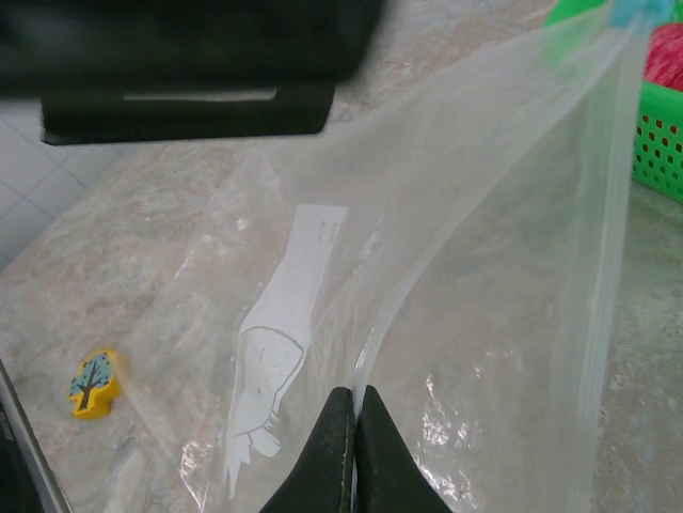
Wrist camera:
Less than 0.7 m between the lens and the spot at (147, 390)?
yep

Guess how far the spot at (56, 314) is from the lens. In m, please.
0.44

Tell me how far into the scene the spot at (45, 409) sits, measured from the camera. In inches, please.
14

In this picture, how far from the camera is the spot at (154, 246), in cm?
44

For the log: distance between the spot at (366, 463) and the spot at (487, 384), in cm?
19

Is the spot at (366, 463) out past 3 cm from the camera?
yep

